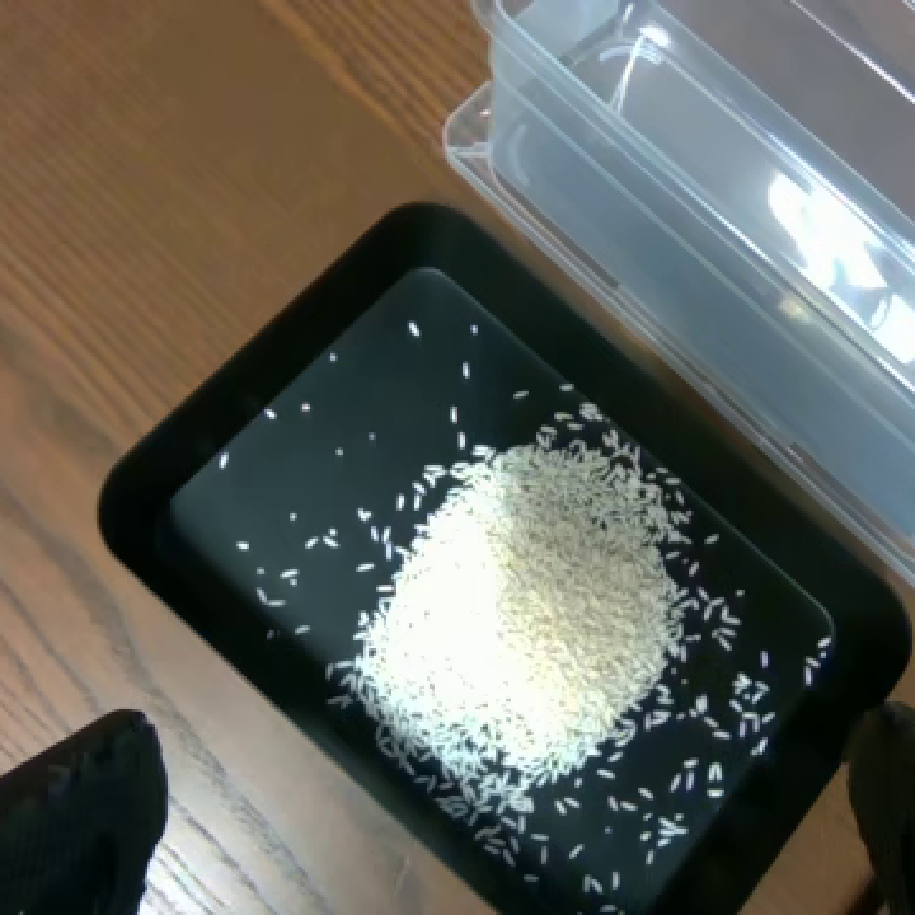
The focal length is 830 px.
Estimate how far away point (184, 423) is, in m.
0.32
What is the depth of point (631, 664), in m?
0.34
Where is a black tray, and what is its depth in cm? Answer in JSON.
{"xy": [425, 275], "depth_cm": 36.8}
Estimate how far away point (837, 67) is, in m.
0.36
